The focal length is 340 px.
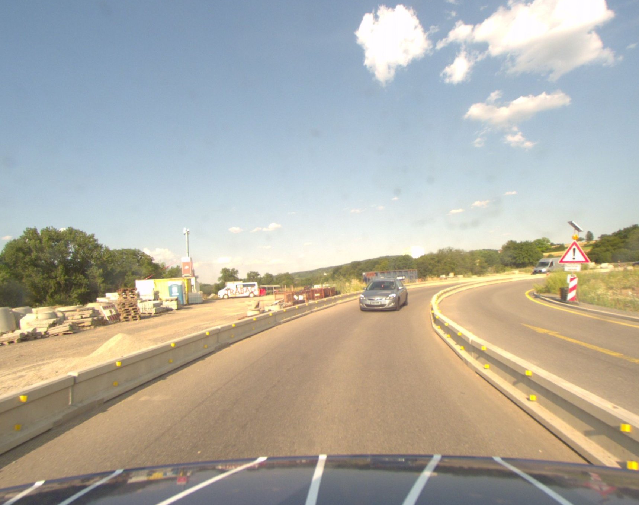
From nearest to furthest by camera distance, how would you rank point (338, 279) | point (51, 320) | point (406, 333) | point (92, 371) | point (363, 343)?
point (92, 371)
point (363, 343)
point (406, 333)
point (51, 320)
point (338, 279)

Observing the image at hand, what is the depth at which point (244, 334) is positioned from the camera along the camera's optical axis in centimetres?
912

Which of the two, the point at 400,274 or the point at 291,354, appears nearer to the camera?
the point at 291,354

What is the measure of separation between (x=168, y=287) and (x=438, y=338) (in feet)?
97.3

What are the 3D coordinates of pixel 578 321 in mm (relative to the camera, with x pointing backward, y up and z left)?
(-10608, -2229, -8331)

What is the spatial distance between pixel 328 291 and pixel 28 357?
16.1 m

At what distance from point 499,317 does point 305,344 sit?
26.4ft

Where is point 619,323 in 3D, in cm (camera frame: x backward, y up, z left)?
(-992, -215, -903)

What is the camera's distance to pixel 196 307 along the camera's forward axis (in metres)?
28.1

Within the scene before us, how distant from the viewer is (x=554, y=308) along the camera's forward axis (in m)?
14.2

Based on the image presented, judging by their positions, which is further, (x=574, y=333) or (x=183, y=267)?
(x=183, y=267)

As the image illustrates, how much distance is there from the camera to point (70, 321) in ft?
48.9

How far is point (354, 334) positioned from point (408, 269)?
31.5 m

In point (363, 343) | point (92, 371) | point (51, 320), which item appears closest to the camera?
point (92, 371)

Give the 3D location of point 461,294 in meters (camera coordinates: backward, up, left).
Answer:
(-24.07, -3.06, -10.20)

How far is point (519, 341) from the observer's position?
8.03 m

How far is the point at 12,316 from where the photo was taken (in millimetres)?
15045

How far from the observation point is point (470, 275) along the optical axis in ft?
149

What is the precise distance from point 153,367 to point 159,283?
2961 cm

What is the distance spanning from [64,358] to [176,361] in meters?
5.30

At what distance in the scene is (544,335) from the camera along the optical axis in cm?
861

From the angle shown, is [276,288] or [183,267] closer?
[183,267]

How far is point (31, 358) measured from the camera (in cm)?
919
